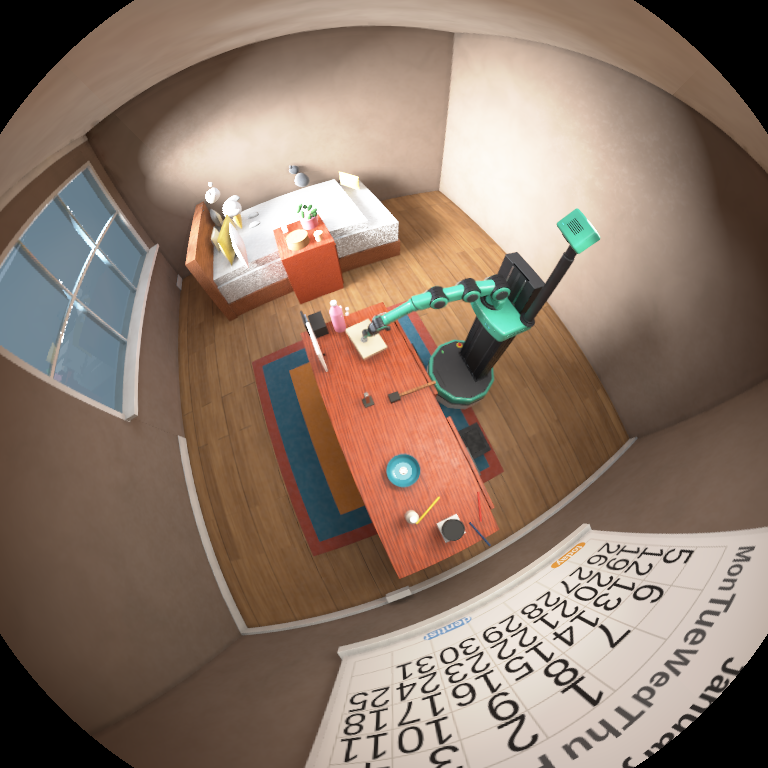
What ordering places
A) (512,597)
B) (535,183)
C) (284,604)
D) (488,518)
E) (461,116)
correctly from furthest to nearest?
(461,116)
(535,183)
(284,604)
(488,518)
(512,597)

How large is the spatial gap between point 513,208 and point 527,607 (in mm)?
3545

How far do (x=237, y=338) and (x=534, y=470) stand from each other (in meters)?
3.165

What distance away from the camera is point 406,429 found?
1.455m

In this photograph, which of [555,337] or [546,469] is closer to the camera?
[546,469]

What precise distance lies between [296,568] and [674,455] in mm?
2988

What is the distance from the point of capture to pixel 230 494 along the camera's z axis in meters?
2.040

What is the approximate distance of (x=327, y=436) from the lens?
2.213 metres

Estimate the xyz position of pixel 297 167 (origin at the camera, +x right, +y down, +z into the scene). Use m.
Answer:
(-1.035, -2.589, 2.479)

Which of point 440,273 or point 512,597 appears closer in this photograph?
point 512,597

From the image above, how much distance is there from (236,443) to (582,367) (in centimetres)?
352.6

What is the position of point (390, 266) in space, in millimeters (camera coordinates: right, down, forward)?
(73, -1328, 2930)

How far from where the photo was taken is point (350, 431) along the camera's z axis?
4.782ft

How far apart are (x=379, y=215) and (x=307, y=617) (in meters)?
3.920

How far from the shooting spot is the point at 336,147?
2.481m

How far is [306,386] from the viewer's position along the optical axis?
2384 millimetres

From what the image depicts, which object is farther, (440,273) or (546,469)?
(440,273)

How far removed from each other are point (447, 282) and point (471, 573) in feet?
9.047

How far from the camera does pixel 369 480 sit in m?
1.358

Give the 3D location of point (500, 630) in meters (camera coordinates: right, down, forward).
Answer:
(0.470, 0.994, 0.726)

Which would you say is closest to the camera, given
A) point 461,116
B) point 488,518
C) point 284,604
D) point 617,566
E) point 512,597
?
point 617,566

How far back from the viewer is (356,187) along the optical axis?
275.8 centimetres

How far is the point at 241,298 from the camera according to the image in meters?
2.564
